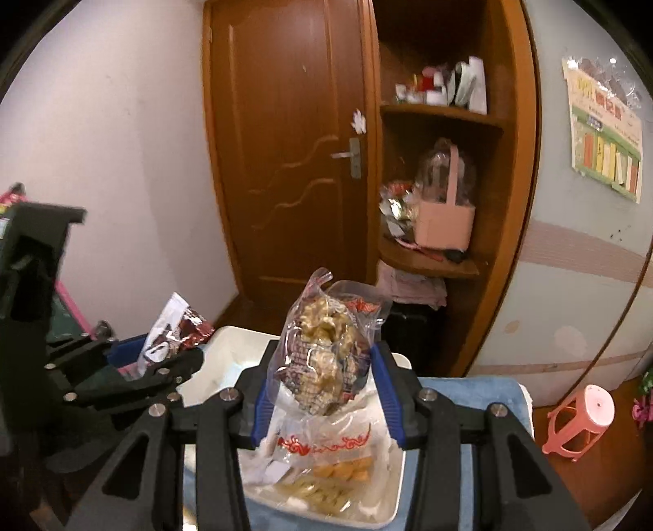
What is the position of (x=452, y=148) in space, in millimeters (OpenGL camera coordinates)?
(331, 350, -527)

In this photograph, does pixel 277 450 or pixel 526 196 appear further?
pixel 526 196

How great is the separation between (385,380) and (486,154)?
665 mm

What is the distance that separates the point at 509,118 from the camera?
1.104ft

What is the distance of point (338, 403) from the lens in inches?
3.91

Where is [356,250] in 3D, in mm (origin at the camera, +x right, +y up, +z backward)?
(155, 161, -1294)

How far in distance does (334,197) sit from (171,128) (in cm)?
87.9

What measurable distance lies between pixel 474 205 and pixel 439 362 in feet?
1.959

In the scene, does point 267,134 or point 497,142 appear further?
point 267,134

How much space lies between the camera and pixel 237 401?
0.073 m

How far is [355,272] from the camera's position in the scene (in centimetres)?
137.0

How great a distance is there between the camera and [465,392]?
1.142ft

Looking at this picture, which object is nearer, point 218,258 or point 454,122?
point 454,122

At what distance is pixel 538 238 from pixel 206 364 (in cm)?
75.3

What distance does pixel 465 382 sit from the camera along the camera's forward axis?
366 millimetres

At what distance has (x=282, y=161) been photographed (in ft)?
3.662

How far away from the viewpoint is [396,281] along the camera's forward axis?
3.150 feet
